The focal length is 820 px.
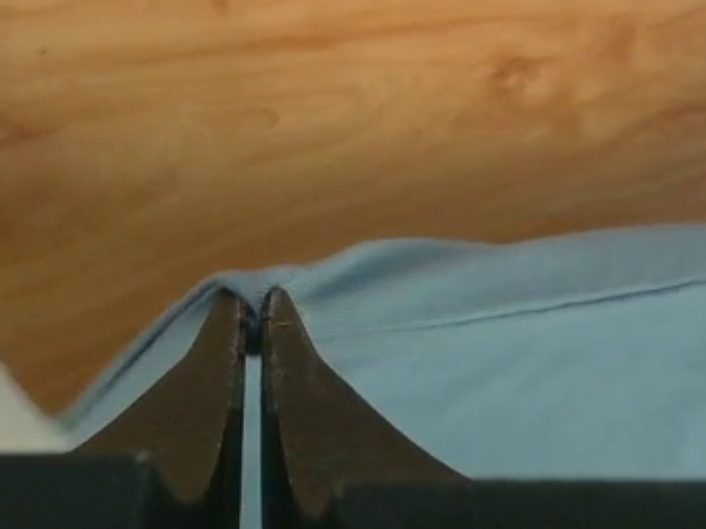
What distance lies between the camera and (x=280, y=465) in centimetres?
7.9

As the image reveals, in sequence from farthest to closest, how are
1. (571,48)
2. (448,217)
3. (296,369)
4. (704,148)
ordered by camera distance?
(704,148) > (571,48) > (448,217) > (296,369)

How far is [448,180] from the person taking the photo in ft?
1.36

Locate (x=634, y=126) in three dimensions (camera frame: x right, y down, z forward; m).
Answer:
(0.177, -0.089, 0.533)

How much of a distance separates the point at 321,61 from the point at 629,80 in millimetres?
257

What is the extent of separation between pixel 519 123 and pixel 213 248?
8.28 inches

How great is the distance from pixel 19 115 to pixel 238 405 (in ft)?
0.69

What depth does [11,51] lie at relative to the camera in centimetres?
26.7

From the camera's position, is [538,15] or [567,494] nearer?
[567,494]

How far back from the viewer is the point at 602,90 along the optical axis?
512 mm

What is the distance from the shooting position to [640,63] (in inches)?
21.32

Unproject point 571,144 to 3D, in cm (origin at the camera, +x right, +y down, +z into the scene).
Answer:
(12.6, -7.1, 48.7)

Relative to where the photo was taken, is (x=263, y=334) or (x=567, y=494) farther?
(x=263, y=334)

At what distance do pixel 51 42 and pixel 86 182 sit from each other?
5.2 centimetres

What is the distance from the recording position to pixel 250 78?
13.20 inches

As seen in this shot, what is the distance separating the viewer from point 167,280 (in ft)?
1.01

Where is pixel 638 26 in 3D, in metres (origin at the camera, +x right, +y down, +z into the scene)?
(0.185, -0.157, 0.543)

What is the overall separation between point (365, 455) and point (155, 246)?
0.771ft

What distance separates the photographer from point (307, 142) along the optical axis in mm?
355

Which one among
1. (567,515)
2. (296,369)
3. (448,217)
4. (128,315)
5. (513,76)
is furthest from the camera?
(513,76)

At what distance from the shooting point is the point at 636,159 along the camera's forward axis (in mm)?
531

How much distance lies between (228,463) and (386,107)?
0.32m

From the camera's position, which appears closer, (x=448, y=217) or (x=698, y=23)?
(x=448, y=217)
